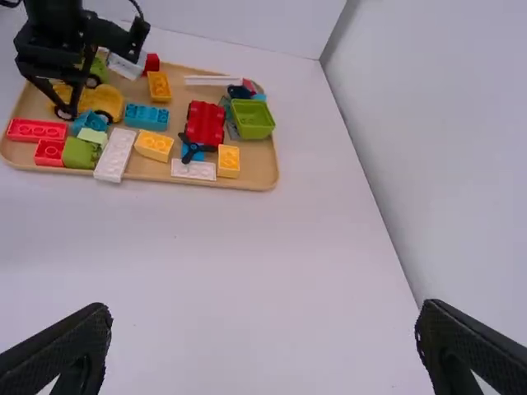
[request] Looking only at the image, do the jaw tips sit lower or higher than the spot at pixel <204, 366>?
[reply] Higher
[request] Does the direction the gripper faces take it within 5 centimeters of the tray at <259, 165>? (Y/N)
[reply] N
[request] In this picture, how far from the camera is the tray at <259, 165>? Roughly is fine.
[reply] About 53 centimeters
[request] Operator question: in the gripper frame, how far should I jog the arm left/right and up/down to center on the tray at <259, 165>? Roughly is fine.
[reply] Left: 1 centimeter / down: 11 centimeters
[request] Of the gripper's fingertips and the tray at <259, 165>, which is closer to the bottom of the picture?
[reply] The gripper's fingertips
